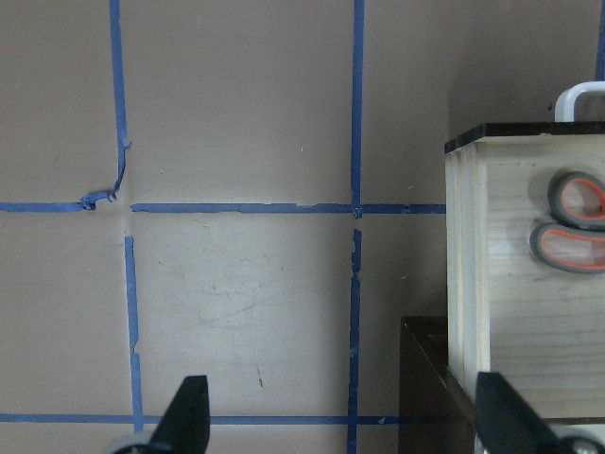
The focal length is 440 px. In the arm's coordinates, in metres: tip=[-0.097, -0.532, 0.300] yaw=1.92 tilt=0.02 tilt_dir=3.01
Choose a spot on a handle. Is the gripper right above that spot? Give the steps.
Handle: pixel (565, 103)
Where the gripper would land: (316, 255)
Offset right in the image ~ 0.177 m
Offset up in the image ~ 0.127 m
Image right, in the arm's axes = (cos(yaw), sin(yaw)) = (cos(1.92), sin(1.92)) = (-0.342, 0.940)
Image up, in the arm's axes = (-sin(yaw), cos(yaw)) = (-0.940, -0.342)
Move = offset right * image right + offset up * image up = 0.177 * (-0.342, 0.940) + 0.127 * (-0.940, -0.342) = (-0.180, 0.123) m
Goal = tip + move = (-0.097, -0.532) + (-0.180, 0.123) = (-0.277, -0.409) m
Distance to move = sqrt((-0.180)**2 + 0.123**2) = 0.218 m
Lined up (within 0.02 m)? 0.218 >= 0.02, so no
